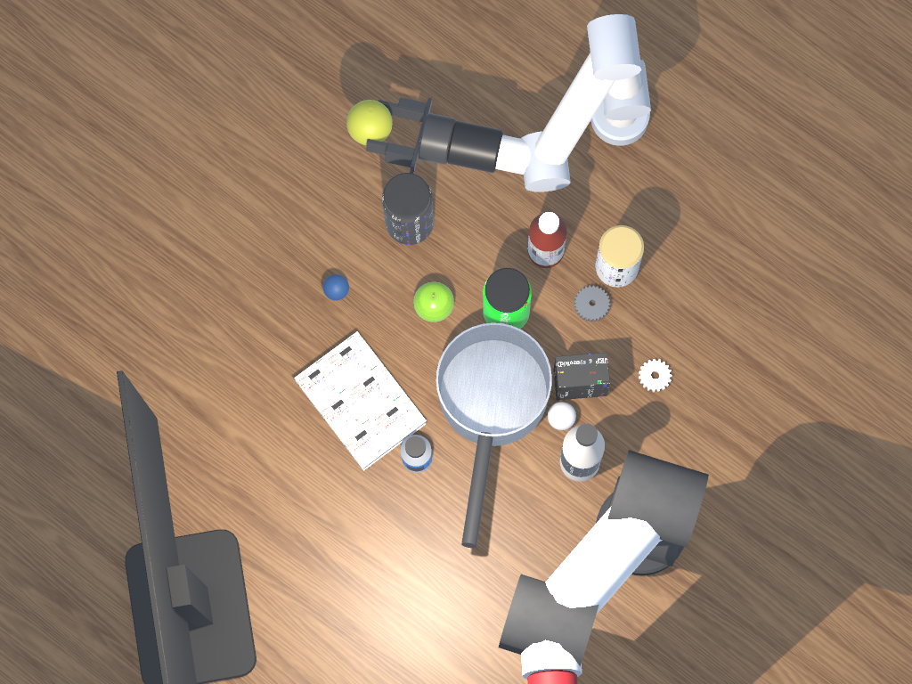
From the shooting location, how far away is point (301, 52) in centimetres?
359.5

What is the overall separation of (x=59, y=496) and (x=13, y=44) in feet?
2.359

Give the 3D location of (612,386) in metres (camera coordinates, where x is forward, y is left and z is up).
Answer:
(3.474, -0.235, -0.066)

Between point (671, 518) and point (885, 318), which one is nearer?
point (671, 518)

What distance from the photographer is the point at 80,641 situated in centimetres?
339.8

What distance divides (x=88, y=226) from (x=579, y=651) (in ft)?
3.471

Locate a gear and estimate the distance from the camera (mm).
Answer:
[657,369], 3471 mm

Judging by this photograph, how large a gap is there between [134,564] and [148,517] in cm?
39.2

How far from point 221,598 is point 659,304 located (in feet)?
2.601

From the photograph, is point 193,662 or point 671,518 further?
point 193,662

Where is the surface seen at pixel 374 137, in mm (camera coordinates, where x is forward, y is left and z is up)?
(3438, 121, 305)

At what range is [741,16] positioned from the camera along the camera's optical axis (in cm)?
360.1

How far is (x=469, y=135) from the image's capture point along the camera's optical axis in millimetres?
3429

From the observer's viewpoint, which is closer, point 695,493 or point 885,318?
point 695,493

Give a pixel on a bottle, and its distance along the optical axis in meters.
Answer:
[547, 240], 3.388 meters

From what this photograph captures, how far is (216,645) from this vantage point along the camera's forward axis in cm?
338.5

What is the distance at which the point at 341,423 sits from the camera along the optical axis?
3443mm

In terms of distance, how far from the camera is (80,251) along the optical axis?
3.528 m

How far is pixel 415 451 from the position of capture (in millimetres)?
3353
